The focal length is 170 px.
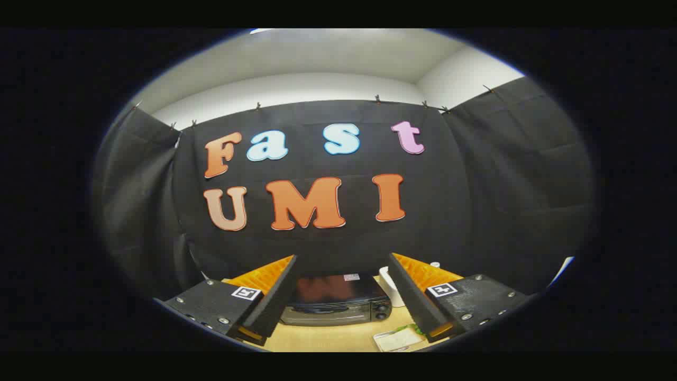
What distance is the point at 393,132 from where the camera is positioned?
801mm

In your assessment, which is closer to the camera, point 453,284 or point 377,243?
point 453,284

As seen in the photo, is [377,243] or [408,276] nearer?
[408,276]

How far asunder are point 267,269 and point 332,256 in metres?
0.645

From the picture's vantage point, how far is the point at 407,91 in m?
1.691

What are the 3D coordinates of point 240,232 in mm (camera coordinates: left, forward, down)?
(474, 688, 183)

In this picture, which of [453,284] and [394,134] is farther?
[394,134]

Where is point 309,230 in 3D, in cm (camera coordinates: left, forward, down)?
(14.4, 71.5, 16.3)

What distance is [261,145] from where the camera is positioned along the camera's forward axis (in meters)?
0.730

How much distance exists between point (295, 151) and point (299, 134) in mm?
106

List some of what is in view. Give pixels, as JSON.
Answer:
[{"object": "white cup-like container", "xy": [392, 284]}, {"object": "wooden table", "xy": [328, 336]}, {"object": "black toaster oven", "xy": [336, 299]}]

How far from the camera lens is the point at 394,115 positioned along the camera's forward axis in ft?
2.677

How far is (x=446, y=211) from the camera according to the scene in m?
0.786

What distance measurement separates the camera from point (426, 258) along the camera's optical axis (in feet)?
2.466

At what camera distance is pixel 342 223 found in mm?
728

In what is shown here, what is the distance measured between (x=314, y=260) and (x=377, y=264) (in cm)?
28.2

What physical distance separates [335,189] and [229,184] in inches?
20.26

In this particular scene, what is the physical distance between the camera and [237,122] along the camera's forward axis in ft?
2.410
